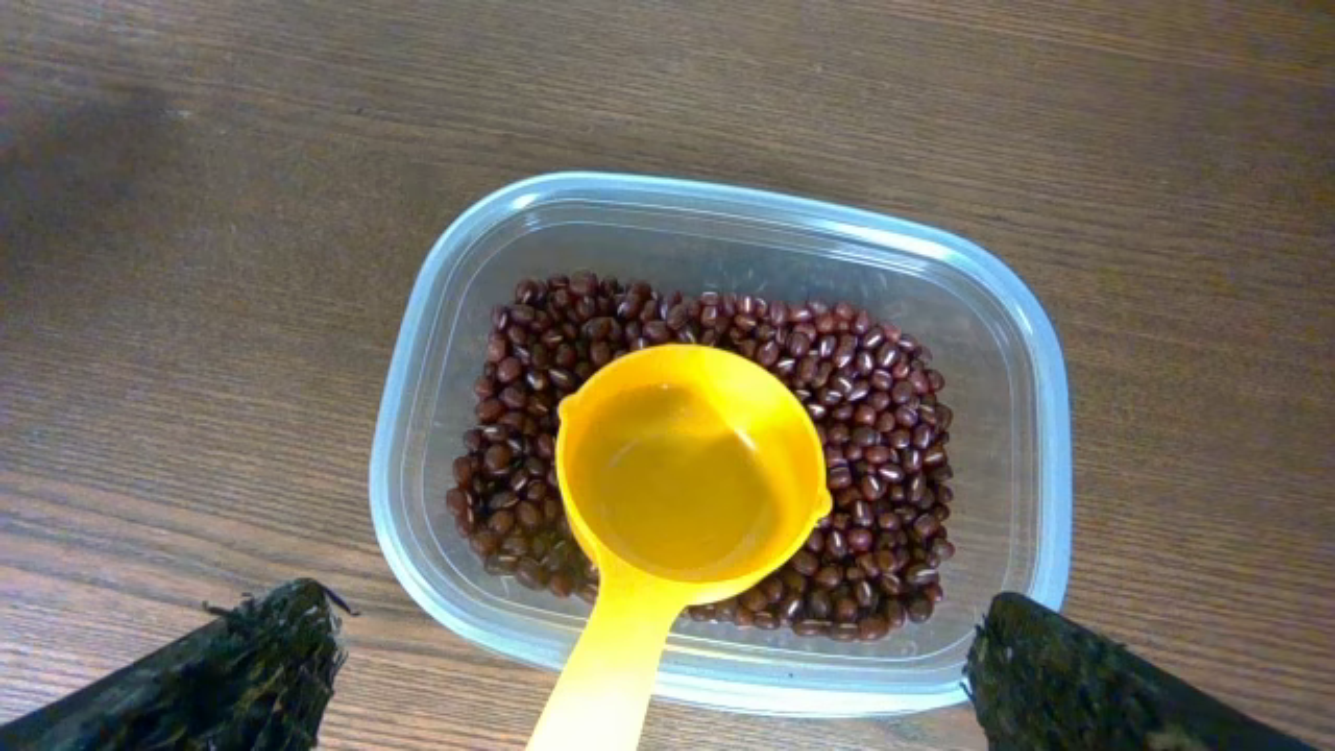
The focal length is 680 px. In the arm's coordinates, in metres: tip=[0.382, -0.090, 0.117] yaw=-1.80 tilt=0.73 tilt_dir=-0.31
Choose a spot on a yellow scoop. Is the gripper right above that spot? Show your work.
Yellow scoop: pixel (689, 445)
Spot straight below the gripper: (644, 609)
Error right in the image ≈ 0.012 m
Error up in the image ≈ 0.040 m
Image right, in the arm's axes = (cos(yaw), sin(yaw)) = (cos(-1.80), sin(-1.80)) = (-0.227, -0.974)
Image up, in the arm's axes = (-sin(yaw), cos(yaw)) = (0.974, -0.227)
Move = error right × image right + error up × image up = 0.012 × (-0.227, -0.974) + 0.040 × (0.974, -0.227) = (0.036, -0.021) m
Target = tip + move = (0.382, -0.090) + (0.036, -0.021) = (0.418, -0.111) m
Distance to move = √(0.036² + (-0.021)²) = 0.042 m
Lined up (within 0.02 m)? 0.042 ≥ 0.02, so no
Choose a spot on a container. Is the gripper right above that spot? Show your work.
Container: pixel (693, 236)
Spot straight below the gripper: (644, 609)
Error right in the image ≈ 0.012 m
Error up in the image ≈ 0.093 m
Image right, in the arm's axes = (cos(yaw), sin(yaw)) = (cos(-1.80), sin(-1.80)) = (-0.227, -0.974)
Image up, in the arm's axes = (-sin(yaw), cos(yaw)) = (0.974, -0.227)
Move = error right × image right + error up × image up = 0.012 × (-0.227, -0.974) + 0.093 × (0.974, -0.227) = (0.088, -0.033) m
Target = tip + move = (0.382, -0.090) + (0.088, -0.033) = (0.470, -0.123) m
Distance to move = √(0.088² + (-0.033)²) = 0.094 m
Lined up (within 0.02 m)? 0.094 ≥ 0.02, so no
